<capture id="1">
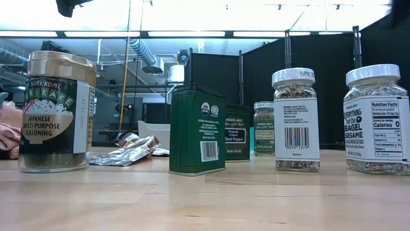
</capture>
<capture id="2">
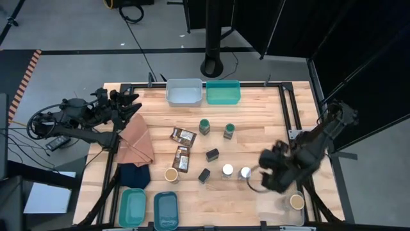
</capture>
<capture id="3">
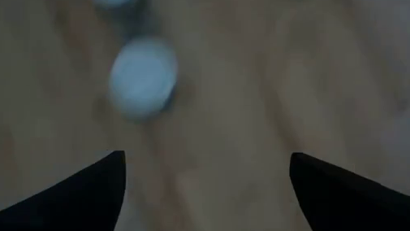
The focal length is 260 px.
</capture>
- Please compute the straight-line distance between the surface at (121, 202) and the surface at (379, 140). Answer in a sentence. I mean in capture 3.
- Taking depth into account, the surface at (121, 202) and the surface at (379, 140) are 320 millimeters apart.
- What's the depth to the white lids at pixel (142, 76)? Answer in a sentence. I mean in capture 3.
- From the look of it, the white lids at pixel (142, 76) are 182 millimeters from the camera.
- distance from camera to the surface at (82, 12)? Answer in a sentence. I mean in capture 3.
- The camera is separated from the surface at (82, 12) by 282 millimeters.
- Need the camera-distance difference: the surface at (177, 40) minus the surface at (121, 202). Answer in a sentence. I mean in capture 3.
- Behind the surface at (121, 202), at a greater camera distance, sits the surface at (177, 40), by 195 millimeters.
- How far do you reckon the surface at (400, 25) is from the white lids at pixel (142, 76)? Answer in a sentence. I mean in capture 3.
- The actual distance between the surface at (400, 25) and the white lids at pixel (142, 76) is close to 323 millimeters.
